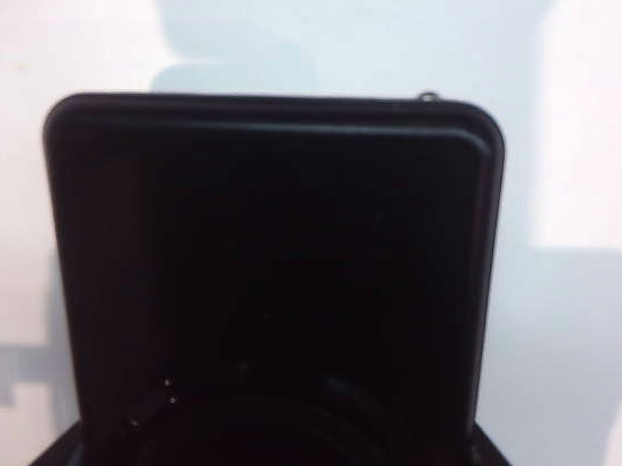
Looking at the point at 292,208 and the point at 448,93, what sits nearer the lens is the point at 292,208.
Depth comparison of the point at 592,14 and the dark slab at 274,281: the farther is the point at 592,14.
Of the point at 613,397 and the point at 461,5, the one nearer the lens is the point at 461,5.
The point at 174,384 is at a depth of 83 millimeters.
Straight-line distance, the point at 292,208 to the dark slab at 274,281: 12 millimeters.
